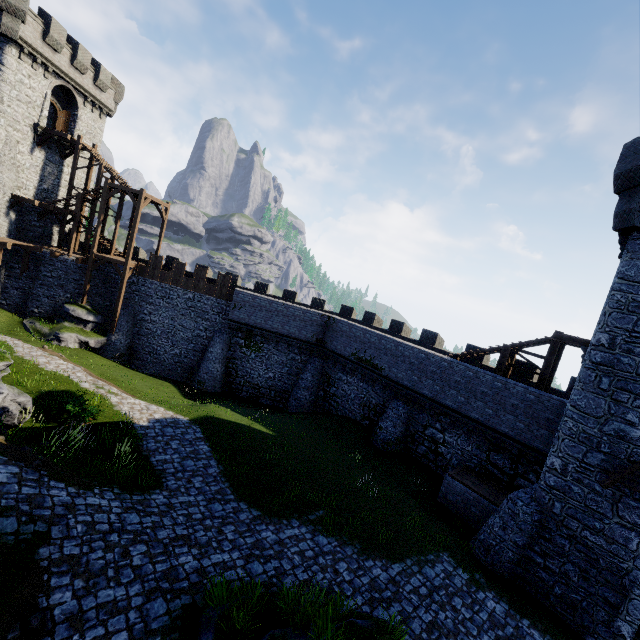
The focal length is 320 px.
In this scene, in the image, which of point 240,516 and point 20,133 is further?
point 20,133

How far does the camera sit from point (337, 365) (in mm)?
25531

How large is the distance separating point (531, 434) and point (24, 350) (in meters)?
28.7

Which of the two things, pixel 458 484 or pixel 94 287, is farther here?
pixel 94 287

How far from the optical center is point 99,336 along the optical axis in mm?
26312

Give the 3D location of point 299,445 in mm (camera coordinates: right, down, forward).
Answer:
(-1138, 6967, 17766)

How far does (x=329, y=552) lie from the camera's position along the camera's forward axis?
10922 millimetres

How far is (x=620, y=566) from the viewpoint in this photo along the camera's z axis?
10594mm

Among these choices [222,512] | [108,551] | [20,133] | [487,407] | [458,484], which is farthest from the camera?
[20,133]

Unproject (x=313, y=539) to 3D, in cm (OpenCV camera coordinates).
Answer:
(-23, 772, 1126)

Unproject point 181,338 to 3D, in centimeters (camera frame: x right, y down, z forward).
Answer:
(-1194, 160, 2759)

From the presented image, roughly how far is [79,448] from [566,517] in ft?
60.3

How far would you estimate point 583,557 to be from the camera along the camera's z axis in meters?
11.2

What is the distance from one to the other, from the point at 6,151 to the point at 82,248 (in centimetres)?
808

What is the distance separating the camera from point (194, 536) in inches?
386

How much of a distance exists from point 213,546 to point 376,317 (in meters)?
21.6

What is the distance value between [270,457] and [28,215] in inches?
1161

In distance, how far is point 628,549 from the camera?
10.5 m

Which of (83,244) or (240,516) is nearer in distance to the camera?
(240,516)

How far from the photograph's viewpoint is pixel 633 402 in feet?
35.7

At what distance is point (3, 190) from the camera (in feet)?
80.0

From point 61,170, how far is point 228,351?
22660 mm

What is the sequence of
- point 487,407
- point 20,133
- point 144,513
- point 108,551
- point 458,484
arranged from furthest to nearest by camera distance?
point 20,133 > point 487,407 > point 458,484 > point 144,513 > point 108,551
